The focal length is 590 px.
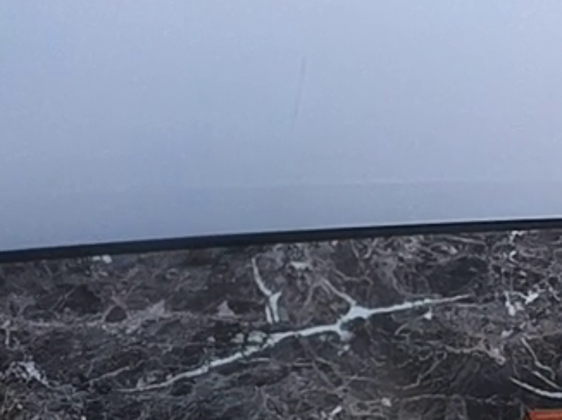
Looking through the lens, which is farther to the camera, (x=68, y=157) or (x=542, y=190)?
(x=542, y=190)

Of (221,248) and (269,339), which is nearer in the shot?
(269,339)

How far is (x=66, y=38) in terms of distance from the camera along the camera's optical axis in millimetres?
402

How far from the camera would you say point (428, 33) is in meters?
0.444

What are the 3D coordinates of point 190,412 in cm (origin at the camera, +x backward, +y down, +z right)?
(-38.0, 13.5, -6.3)

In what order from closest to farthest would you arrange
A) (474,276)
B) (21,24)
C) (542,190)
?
1. (21,24)
2. (474,276)
3. (542,190)

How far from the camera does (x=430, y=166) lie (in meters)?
0.529

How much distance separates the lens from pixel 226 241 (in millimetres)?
522

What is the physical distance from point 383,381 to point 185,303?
163 millimetres

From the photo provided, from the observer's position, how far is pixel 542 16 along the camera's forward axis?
0.445m

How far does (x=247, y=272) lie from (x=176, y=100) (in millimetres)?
151

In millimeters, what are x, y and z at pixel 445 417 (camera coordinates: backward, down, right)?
(-387, 145, 115)

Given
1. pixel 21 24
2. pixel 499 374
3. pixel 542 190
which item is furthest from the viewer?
pixel 542 190

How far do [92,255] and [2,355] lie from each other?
0.391 feet

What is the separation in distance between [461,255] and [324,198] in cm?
13.5

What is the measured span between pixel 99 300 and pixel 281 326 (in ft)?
0.481

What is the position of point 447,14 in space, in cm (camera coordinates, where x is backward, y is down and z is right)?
(-43.6, -15.6, 12.7)

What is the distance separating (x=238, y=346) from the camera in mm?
427

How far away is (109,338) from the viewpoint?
423mm

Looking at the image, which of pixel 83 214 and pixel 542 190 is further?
pixel 542 190

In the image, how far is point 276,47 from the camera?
43.5 centimetres

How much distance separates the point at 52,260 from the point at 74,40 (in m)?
0.187

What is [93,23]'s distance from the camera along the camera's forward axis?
39.9cm
